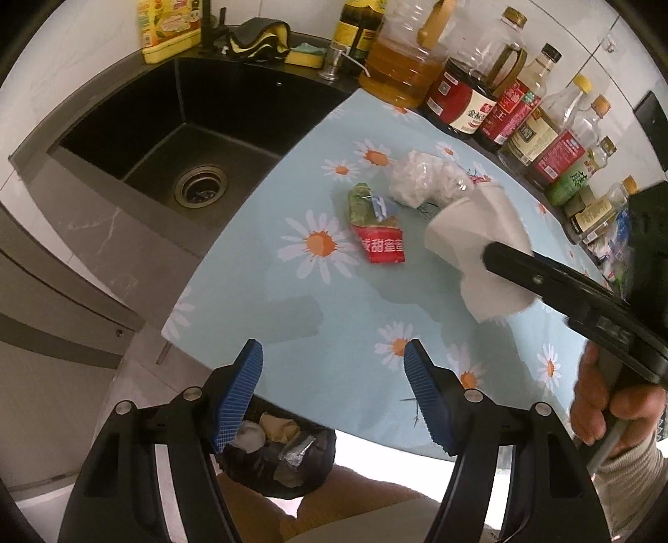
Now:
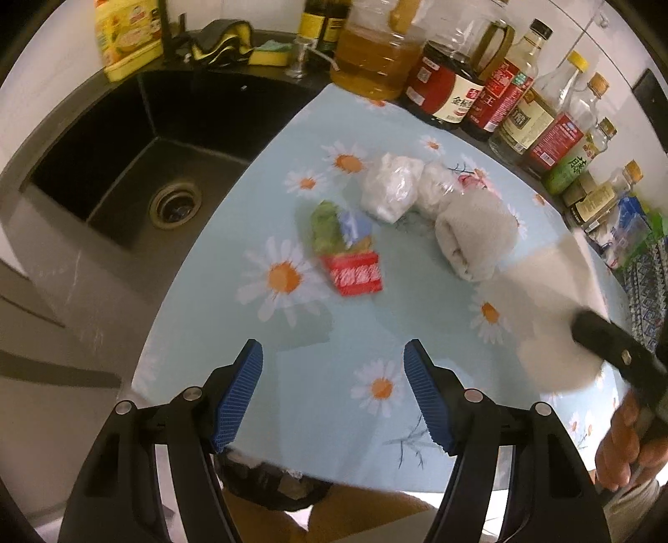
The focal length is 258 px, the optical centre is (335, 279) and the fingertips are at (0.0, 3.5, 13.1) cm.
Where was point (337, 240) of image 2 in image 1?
[370, 214]
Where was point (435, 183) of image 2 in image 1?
[450, 179]
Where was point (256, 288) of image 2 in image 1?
[296, 249]
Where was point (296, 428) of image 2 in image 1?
[324, 380]
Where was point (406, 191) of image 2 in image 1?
[427, 181]
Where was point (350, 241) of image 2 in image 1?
[381, 217]
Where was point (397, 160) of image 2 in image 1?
[421, 155]
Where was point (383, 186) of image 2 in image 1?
[409, 176]
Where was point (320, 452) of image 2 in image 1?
[345, 406]
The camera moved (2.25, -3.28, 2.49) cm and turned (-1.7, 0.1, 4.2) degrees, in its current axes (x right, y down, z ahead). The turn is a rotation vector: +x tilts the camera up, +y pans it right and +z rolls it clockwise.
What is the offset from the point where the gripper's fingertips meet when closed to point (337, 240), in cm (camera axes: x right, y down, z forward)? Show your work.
Match in image 1: (370, 214)
Lens distortion: small
With the camera's turn undone = (370, 214) rotated by (1.7, -0.1, -4.2) degrees = (365, 203)
Parallax in y = 203 - 240 = -37 px
Pixels from centre = 203 - 279 = -76 px
Depth = (focal length * move down - pixels from centre * move ahead) / parallax = (258 * (-3.28) - (-76) * 2.49) / (-37) = (-846.24 - (-189.24)) / (-37) = -657 / (-37) = 17.8 cm
Right of the camera = (x - centre x) * depth / focal length = (337 - 335) * 17.8 / 258 = 0.1 cm
Down from the camera = (y - centre y) * depth / focal length = (240 - 279) * 17.8 / 258 = -2.7 cm
Offset = (right, down, depth) - fingertips = (0.1, -2.7, 17.8) - (0.0, 3.5, 13.1) = (0.1, -6.2, 4.7) cm
Between the fingers? no
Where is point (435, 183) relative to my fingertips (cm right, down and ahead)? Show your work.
Match in image 1: (450, 179)
Lens distortion: too large to triangulate
Depth by eye ~ 19.7 cm
Right of the camera ~ 8.5 cm
Down from the camera ~ -8.2 cm
Offset = (right, down, depth) - fingertips = (8.5, -8.2, 19.7) - (0.0, 3.5, 13.1) = (8.5, -11.7, 6.6) cm
Between the fingers? no
